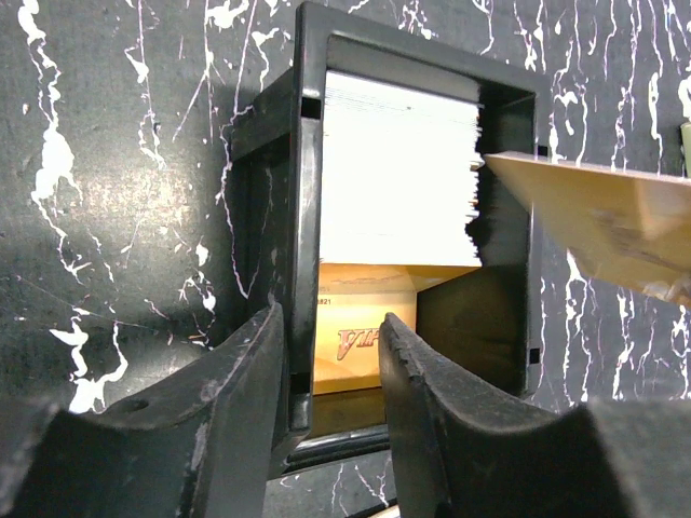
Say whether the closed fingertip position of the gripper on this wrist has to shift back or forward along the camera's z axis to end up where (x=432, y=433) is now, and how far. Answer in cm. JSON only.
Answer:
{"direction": "back", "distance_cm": 7.6}

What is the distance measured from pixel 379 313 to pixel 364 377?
36 millimetres

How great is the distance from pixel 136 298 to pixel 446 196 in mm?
143

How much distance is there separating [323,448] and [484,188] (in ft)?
0.45

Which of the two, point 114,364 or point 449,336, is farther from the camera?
point 449,336

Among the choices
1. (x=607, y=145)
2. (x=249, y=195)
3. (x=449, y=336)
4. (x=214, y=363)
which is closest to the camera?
(x=214, y=363)

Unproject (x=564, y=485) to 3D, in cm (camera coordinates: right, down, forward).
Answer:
(1.8, 1.9, 3.9)

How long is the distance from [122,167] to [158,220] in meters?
0.03

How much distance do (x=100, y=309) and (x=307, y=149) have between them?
113 mm

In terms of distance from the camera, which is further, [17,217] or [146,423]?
[17,217]

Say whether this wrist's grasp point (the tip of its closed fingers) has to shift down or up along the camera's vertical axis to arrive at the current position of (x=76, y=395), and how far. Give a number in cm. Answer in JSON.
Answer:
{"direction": "down", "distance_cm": 3.7}

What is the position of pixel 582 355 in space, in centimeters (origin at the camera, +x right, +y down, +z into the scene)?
(17.7, 7.2, 35.0)

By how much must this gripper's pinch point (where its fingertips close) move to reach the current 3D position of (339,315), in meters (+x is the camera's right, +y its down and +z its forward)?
(0.003, 0.011, 0.097)

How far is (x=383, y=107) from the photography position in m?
0.19

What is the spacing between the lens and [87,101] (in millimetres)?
187

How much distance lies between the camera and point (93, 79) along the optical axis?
0.19 meters

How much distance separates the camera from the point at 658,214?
4.04 inches

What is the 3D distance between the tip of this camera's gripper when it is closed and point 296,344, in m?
0.01

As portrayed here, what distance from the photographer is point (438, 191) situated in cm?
20.7

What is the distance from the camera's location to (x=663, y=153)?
0.40 meters

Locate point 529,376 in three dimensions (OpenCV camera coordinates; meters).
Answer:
(0.081, 0.052, 0.207)

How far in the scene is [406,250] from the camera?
7.83 inches

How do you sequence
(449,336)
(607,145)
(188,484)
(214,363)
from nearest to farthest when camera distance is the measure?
(188,484), (214,363), (449,336), (607,145)

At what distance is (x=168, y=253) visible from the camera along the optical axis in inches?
8.03

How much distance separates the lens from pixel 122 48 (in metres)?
0.19

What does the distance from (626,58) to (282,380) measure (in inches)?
14.75

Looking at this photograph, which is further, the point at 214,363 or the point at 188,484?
the point at 214,363
